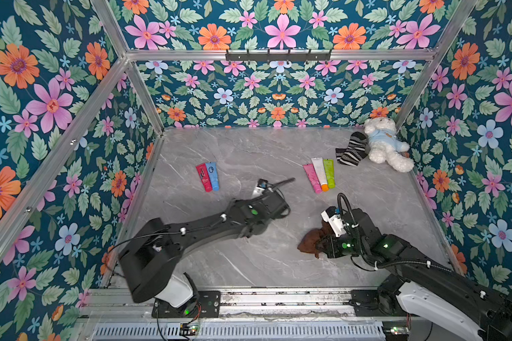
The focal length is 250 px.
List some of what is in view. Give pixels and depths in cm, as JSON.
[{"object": "green Curaprox toothpaste tube", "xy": [328, 163], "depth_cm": 108.2}, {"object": "white tube orange cap", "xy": [319, 166], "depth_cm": 106.2}, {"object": "striped black white sock", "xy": [358, 148], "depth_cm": 111.8}, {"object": "white teddy bear", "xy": [385, 146], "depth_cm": 104.6}]
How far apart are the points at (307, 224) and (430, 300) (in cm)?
41.6
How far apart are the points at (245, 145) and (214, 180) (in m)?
0.237
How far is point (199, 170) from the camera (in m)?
1.057
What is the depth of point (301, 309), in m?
0.743
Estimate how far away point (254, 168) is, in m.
1.077
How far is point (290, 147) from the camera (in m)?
1.151
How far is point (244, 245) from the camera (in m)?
0.868
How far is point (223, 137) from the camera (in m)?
1.192
